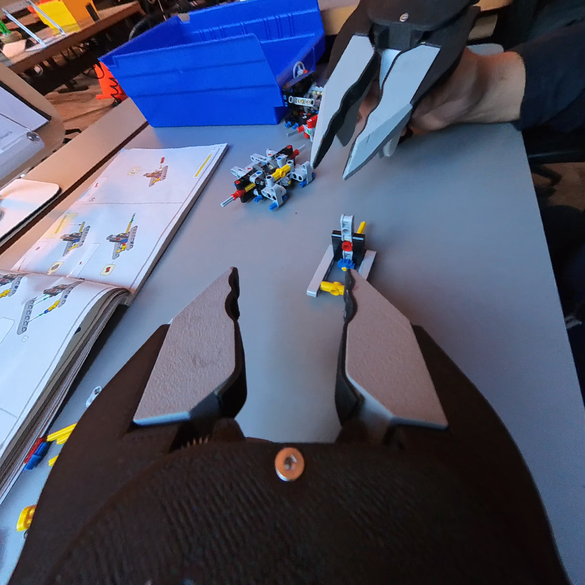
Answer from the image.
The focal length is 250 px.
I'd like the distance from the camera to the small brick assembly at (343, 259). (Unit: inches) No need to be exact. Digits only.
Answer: 8
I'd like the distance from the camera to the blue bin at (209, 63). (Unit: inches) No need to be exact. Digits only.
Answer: 13
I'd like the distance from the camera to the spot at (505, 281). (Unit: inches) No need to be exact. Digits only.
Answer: 7
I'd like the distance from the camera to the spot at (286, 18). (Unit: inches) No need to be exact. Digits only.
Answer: 16
